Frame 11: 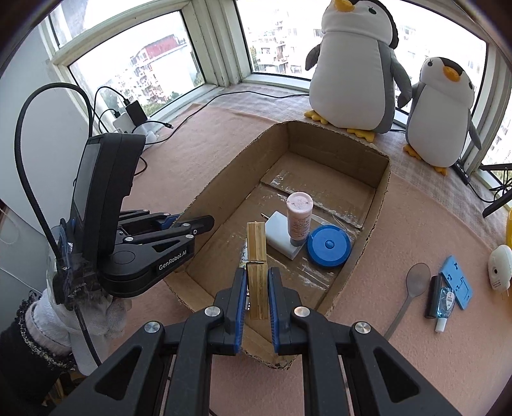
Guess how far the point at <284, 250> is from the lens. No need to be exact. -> 207 mm.
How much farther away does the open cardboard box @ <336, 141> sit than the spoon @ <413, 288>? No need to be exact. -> 71 mm.
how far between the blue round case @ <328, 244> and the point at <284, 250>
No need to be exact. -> 49 mm.
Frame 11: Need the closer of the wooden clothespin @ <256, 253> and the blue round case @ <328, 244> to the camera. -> The wooden clothespin.
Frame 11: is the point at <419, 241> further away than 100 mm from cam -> Yes.
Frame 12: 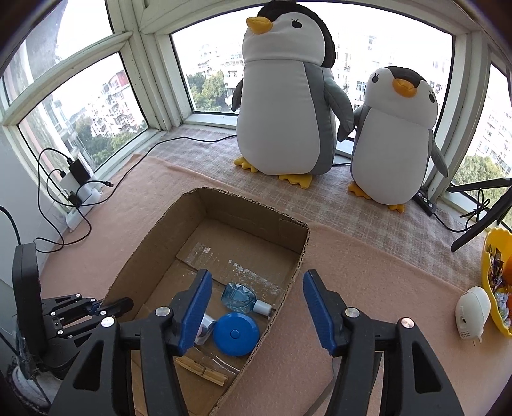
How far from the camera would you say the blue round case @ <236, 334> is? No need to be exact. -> 182 mm.
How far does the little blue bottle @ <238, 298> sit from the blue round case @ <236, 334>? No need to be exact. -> 40 mm.
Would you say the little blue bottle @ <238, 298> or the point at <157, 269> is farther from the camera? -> The point at <157, 269>.
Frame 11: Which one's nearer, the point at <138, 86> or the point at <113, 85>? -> The point at <113, 85>.
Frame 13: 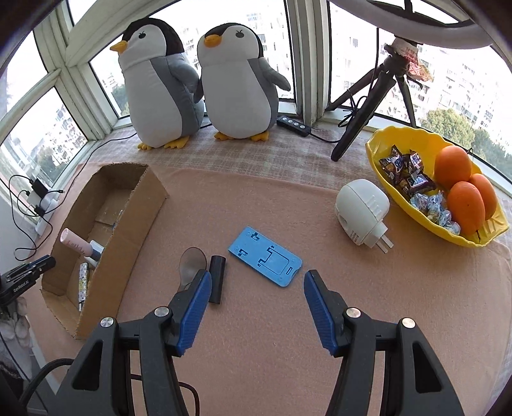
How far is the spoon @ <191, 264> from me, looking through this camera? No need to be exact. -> 214 mm.
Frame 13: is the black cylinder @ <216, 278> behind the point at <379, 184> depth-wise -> No.
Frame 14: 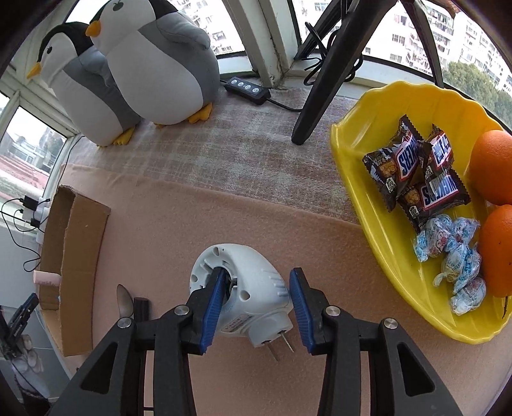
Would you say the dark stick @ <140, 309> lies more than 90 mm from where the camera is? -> Yes.
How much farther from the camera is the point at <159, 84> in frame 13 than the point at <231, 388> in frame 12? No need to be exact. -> 140 mm.
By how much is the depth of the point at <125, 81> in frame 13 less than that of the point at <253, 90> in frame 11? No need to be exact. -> 230 mm.
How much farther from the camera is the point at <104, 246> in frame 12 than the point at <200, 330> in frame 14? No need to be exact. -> 228 mm.
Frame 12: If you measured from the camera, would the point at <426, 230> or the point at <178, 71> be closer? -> The point at <426, 230>.
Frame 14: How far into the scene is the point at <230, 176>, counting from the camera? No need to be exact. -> 184 mm.
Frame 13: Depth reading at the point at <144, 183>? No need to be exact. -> 231 mm.
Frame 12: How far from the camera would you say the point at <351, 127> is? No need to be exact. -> 228 mm.
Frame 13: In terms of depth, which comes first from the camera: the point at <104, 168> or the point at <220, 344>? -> The point at <220, 344>.
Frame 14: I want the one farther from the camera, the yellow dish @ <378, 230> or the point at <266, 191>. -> The point at <266, 191>.
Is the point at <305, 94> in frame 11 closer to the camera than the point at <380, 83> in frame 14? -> No.
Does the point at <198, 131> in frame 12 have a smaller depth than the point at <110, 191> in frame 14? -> No.
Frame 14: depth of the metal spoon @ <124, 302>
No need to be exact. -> 175 mm.
